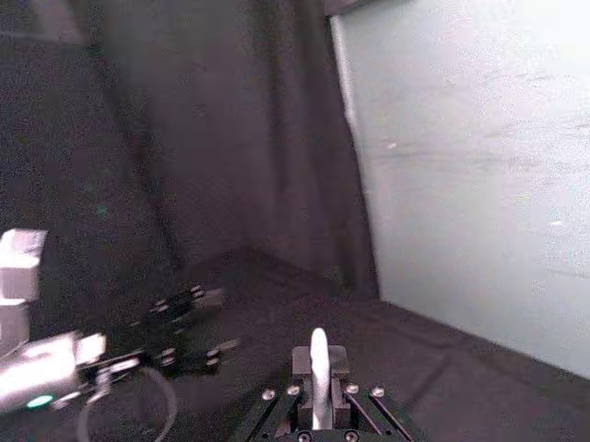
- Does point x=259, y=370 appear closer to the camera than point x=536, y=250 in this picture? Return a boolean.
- True
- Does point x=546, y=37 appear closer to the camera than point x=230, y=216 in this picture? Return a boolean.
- True
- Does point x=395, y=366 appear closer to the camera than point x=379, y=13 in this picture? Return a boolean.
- True
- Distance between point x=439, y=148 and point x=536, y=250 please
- About 258 millimetres
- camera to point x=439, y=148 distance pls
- About 724 millimetres
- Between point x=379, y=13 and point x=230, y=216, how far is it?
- About 539 millimetres
